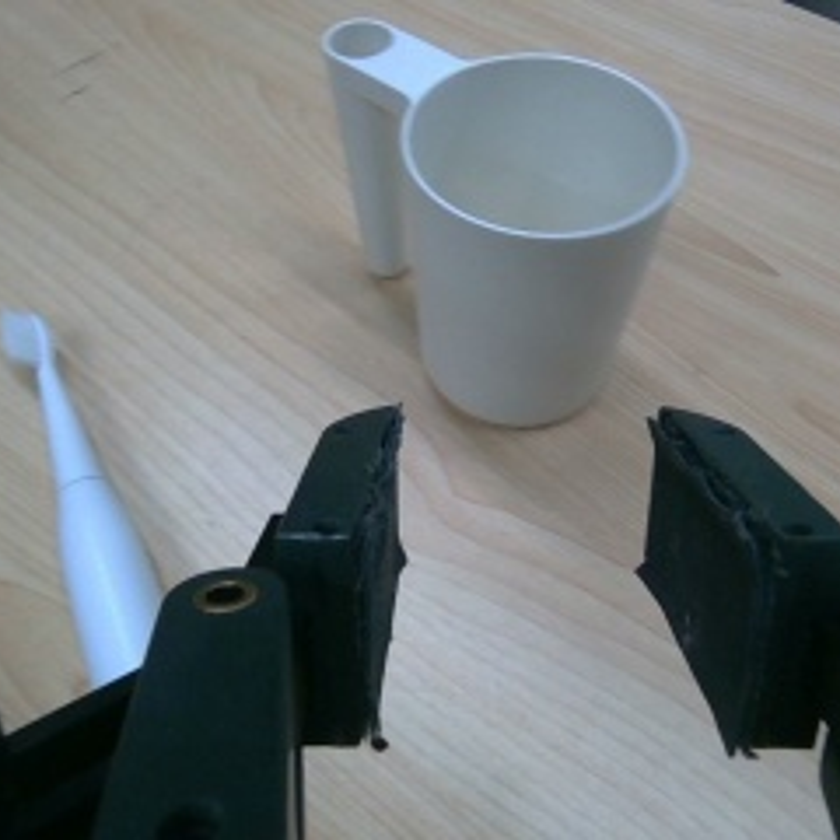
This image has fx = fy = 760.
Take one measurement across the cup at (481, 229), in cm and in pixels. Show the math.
Actual span ≈ 10.9 cm
Opposite edges: (450, 401), (514, 57)
Apparent span = √((514 − 450)² + (401 − 57)²) = 350 px
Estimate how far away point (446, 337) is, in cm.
23.8
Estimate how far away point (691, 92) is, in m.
0.372
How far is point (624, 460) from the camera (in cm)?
26.2
